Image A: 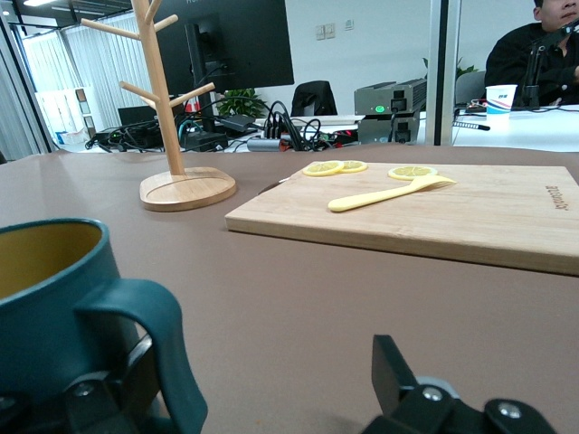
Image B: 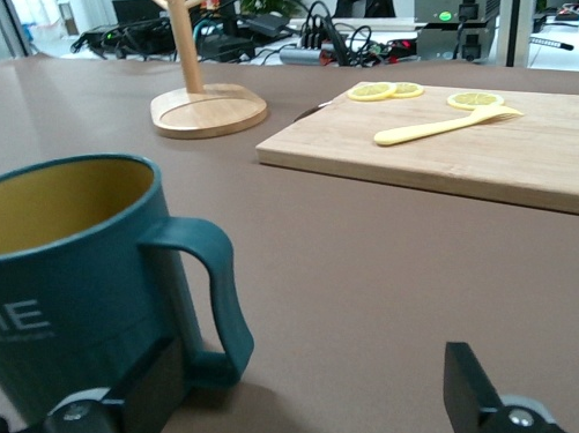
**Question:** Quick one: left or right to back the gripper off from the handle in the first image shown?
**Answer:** Right

